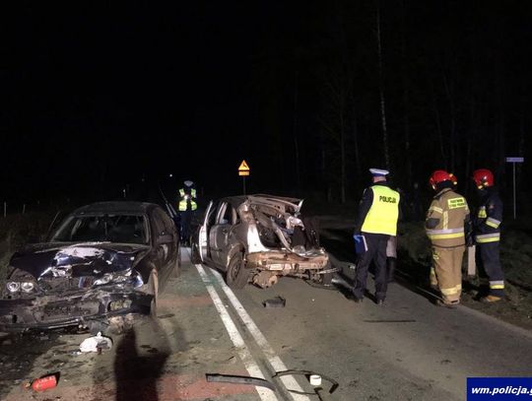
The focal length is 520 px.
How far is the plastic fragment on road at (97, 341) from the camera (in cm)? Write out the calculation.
Edge pixels: (78, 348), (112, 340)
True size: about 38.4 cm
Size in pixels = sqrt((112 - 78)^2 + (348 - 340)^2) = 35 px
Depth = focal length * true size / size in pixels = 520 * 38.4 / 35 = 570.5 cm
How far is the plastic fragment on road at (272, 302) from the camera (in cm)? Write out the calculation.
Edge pixels: (262, 302), (286, 302)
True size: about 35.4 cm
Size in pixels = 286 - 262 = 24 px
Depth = focal length * true size / size in pixels = 520 * 35.4 / 24 = 767.0 cm
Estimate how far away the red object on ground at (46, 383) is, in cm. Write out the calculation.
Edge pixels: (31, 387), (57, 379)
True size: about 24.8 cm
Size in pixels = sqrt((57 - 31)^2 + (387 - 379)^2) = 27 px
Depth = focal length * true size / size in pixels = 520 * 24.8 / 27 = 477.6 cm
